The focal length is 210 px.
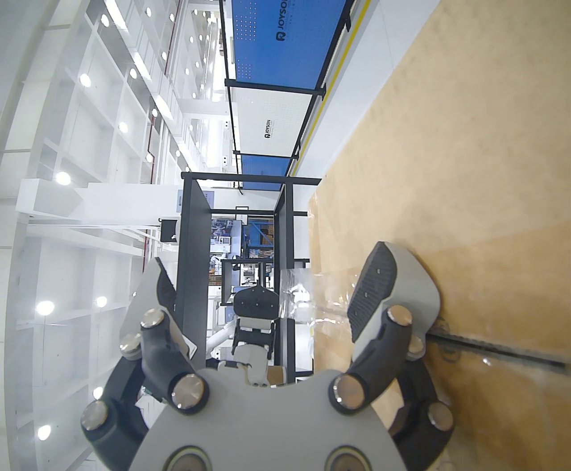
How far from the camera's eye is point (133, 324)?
8.2 centimetres

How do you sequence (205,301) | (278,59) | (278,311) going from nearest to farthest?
(278,311), (205,301), (278,59)

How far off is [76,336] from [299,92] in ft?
17.059

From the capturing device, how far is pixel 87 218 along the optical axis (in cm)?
334.8

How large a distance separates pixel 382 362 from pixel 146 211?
13.594 feet

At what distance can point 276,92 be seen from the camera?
2278 mm

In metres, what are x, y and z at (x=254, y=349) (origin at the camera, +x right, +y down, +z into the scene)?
(-0.032, 0.131, 0.251)

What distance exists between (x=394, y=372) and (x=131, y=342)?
0.088 metres

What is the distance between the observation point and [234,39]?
1.765m

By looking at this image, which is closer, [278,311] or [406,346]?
[406,346]

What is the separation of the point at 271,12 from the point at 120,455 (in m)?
2.449

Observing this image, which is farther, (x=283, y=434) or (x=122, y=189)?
(x=122, y=189)

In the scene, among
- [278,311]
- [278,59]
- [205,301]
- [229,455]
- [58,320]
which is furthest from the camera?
[58,320]

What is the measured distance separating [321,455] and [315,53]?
2.650 meters

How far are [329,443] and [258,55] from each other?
256.8 centimetres

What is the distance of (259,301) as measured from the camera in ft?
0.864

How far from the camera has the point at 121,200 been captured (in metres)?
3.429

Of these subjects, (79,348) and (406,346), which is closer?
(406,346)

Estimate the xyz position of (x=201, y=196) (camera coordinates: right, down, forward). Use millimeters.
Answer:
(-310, -148, 815)

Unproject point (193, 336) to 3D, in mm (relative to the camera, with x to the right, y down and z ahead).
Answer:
(-297, 331, 715)

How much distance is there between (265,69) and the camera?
2052 millimetres

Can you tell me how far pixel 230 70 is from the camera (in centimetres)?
200.2

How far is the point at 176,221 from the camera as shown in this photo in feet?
11.677
